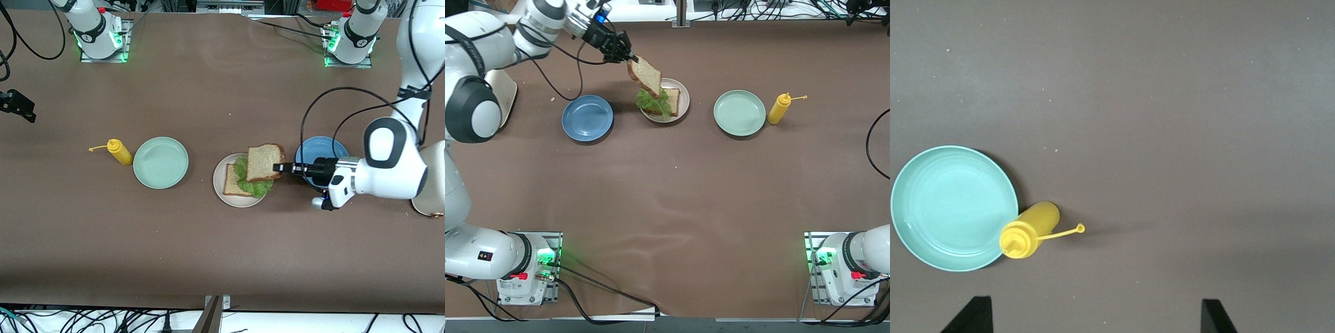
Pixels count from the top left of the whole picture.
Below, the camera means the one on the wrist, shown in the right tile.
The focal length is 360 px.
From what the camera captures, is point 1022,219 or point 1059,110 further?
point 1059,110

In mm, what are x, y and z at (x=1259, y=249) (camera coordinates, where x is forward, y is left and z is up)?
(557, -234, -132)

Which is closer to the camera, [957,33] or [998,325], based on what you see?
[957,33]

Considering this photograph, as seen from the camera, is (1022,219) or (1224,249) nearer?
(1022,219)

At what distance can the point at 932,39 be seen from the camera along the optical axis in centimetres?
55.3

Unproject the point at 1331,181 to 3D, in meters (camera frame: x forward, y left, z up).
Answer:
(0.543, -0.343, -0.022)

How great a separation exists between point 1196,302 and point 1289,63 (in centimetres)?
40.3

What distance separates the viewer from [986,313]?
0.478 ft

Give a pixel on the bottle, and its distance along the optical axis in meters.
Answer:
(1028,231), 0.428 meters

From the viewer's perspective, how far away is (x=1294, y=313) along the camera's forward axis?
565 millimetres

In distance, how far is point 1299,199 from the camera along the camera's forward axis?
548mm

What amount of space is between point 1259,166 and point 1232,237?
0.12 meters

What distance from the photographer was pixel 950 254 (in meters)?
0.57

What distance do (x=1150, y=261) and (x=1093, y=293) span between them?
4.21 inches

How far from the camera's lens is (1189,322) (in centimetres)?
57.4

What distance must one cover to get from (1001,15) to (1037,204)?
291mm

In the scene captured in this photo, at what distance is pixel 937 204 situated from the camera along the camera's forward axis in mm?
571

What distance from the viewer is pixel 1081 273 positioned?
575 millimetres
